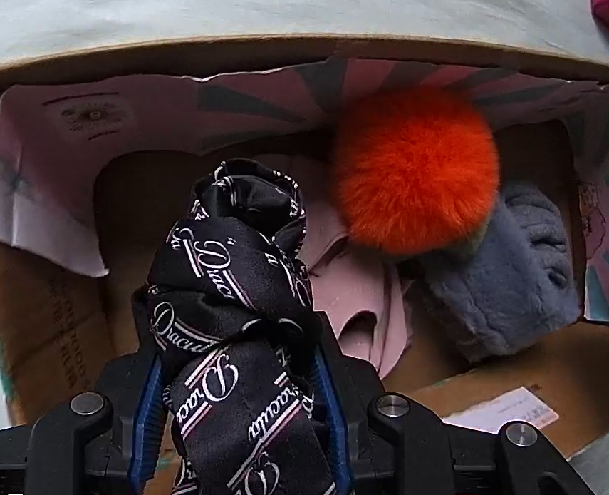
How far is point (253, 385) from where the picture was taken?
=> Point (253, 385) has a depth from the camera of 0.087 metres.
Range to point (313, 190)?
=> Point (313, 190) has a depth from the camera of 0.193 metres.
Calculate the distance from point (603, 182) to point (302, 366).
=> A straight line from point (603, 182) to point (302, 366) would be 0.232 metres long.
